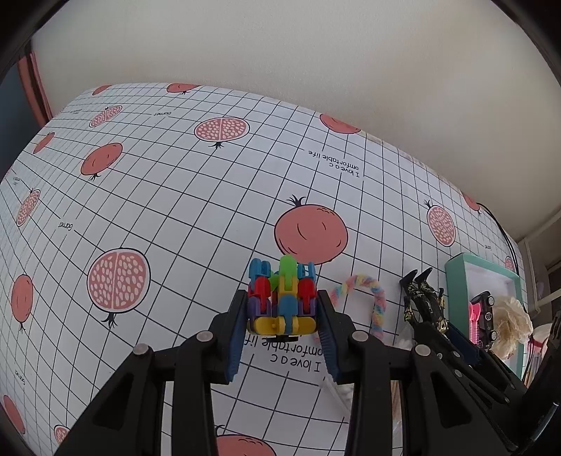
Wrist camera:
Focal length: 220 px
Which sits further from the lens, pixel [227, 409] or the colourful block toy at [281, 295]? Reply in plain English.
Pixel [227, 409], I'd say.

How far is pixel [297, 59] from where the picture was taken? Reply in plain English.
24.4 centimetres or so.

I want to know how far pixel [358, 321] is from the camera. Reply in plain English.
I'd say 16.2 centimetres.

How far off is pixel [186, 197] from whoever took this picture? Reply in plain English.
Roughly 18.6 centimetres.

